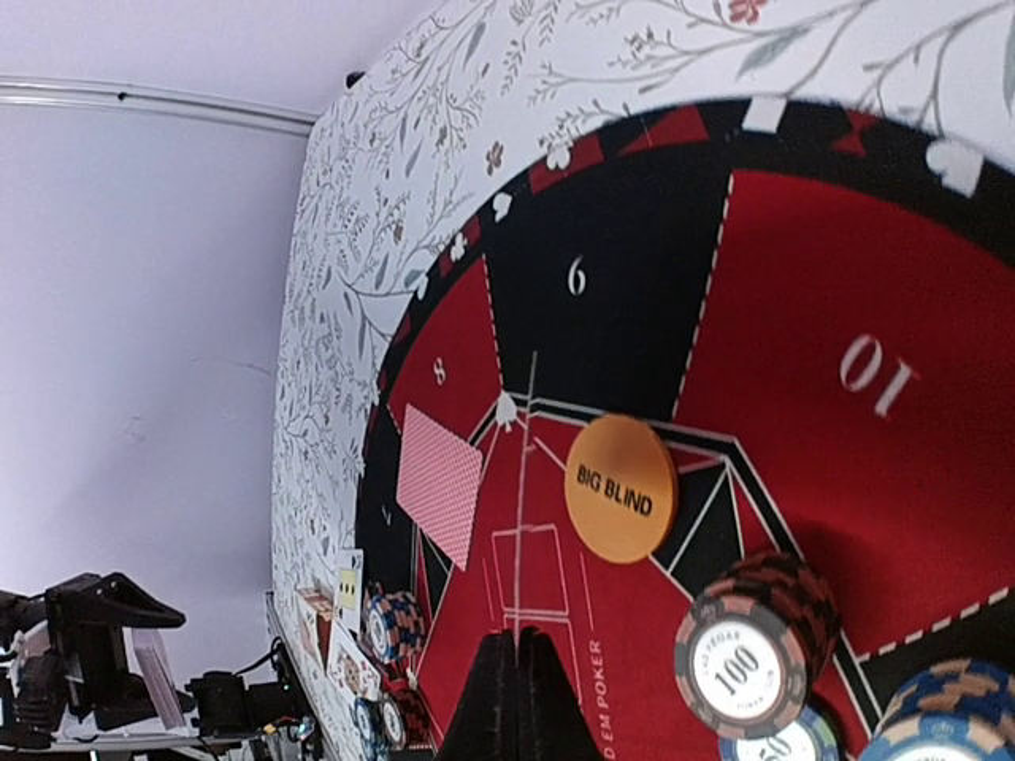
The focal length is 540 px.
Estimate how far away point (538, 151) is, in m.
0.223
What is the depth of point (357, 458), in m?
0.393
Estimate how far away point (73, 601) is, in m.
0.256
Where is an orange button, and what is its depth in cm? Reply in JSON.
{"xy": [622, 474], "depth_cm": 16.8}
